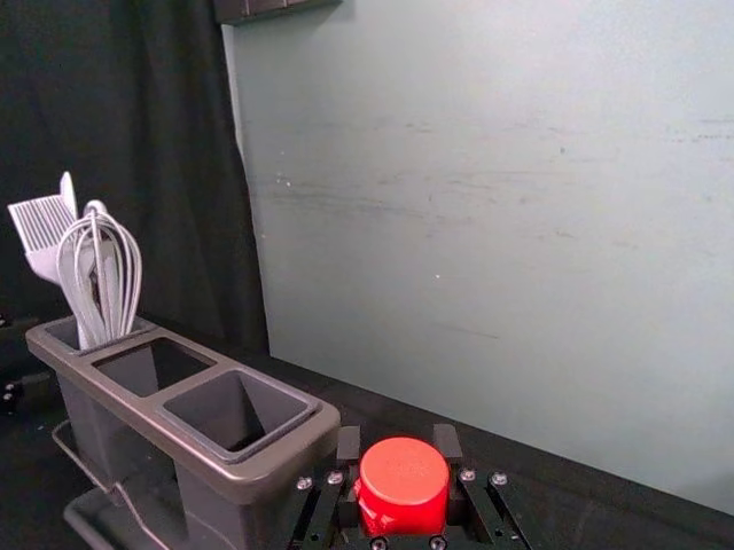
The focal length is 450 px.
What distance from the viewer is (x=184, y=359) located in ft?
0.907

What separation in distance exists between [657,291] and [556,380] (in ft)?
0.676

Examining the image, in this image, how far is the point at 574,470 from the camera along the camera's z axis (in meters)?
0.389

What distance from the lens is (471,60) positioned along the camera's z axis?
620mm

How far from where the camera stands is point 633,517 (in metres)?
0.341

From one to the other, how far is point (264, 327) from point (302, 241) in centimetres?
26.4

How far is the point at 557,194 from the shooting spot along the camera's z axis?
617 mm

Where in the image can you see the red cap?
(401, 485)

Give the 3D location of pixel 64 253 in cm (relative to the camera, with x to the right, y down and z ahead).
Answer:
(-18.6, -1.4, 27.6)

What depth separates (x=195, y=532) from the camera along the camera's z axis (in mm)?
234

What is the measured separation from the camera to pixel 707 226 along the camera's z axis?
537 mm

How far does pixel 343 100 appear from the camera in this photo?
75.1cm

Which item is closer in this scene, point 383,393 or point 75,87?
point 75,87

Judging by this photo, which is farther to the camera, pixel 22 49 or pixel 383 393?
pixel 383 393

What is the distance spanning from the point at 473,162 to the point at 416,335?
327mm

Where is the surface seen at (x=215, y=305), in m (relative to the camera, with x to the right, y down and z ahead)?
(-0.327, 0.064, 0.977)

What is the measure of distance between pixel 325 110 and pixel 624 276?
0.535m

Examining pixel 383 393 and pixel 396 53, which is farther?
pixel 383 393
